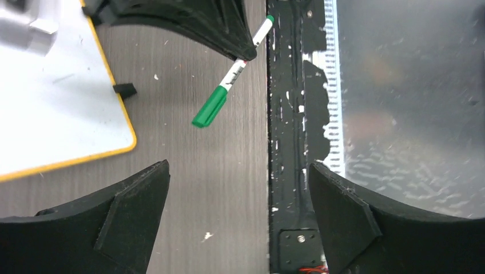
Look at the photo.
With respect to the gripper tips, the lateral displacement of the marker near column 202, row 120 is 30 millimeters to the left.
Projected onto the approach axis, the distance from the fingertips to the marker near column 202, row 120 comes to 62 millimeters.
